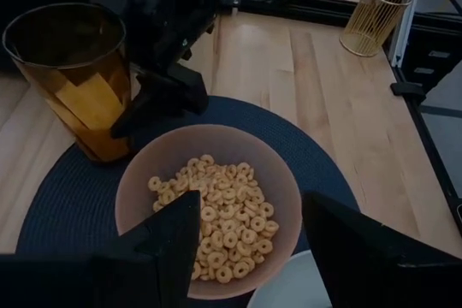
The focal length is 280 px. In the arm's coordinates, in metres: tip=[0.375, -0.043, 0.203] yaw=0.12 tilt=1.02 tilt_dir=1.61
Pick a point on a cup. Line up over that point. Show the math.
Cup: pixel (64, 38)
Going straight down, the gripper lands at: (221, 289)
Gap right in the picture ≈ -0.158 m
Gap up in the picture ≈ 0.189 m
Picture right, in the arm's axes = (cos(yaw), sin(yaw)) = (cos(0.12), sin(0.12)) = (0.993, 0.120)
Picture up, in the arm's axes = (-sin(yaw), cos(yaw)) = (-0.120, 0.993)
Move = gap right × picture right + gap up × picture up = -0.158 × (0.993, 0.120) + 0.189 × (-0.120, 0.993) = (-0.180, 0.169) m
Goal = tip + move = (0.375, -0.043) + (-0.180, 0.169) = (0.195, 0.126) m
Distance to move = √((-0.180)² + 0.169²) = 0.247 m
Lined up before the move (within 0.02 m)? 0.247 ≥ 0.02, so no
